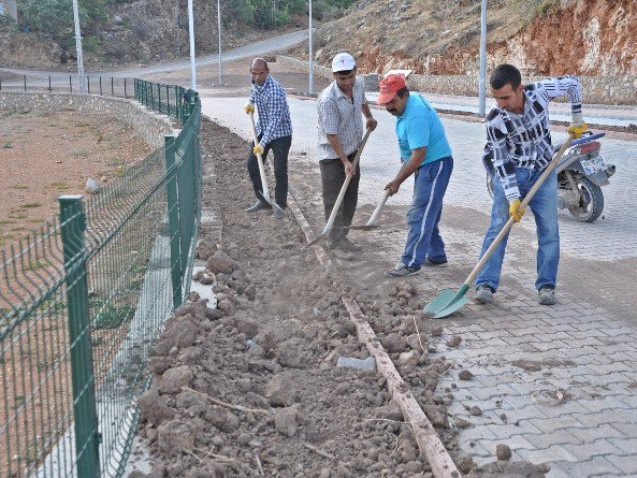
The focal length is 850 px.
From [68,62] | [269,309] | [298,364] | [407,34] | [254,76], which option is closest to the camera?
[298,364]

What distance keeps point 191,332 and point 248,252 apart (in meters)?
3.29

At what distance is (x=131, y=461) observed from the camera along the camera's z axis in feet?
12.5

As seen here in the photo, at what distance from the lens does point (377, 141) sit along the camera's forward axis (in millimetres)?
17273

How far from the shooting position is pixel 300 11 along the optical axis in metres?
77.0

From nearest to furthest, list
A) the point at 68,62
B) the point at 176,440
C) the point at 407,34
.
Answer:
the point at 176,440 < the point at 407,34 < the point at 68,62

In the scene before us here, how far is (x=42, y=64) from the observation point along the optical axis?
55.9 m

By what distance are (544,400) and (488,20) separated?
1309 inches

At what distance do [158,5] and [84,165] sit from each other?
2003 inches

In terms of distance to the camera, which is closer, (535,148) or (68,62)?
(535,148)

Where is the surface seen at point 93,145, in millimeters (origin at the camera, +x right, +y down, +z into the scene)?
(-6073, -2528, 22949)

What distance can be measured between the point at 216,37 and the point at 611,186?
198 feet

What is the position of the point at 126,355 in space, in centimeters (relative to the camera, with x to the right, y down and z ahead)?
(-101, 61, 444)

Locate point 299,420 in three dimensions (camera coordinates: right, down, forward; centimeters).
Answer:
(-10, 96, 446)

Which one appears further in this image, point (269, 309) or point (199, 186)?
point (199, 186)

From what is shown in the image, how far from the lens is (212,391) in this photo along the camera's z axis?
180 inches

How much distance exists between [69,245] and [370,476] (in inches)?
72.1

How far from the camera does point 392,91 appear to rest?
21.9 ft

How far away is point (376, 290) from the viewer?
6.90 meters

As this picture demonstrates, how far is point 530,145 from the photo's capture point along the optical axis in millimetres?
6142

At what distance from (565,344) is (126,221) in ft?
9.93

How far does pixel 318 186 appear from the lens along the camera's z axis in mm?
11930

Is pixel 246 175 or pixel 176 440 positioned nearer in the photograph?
pixel 176 440
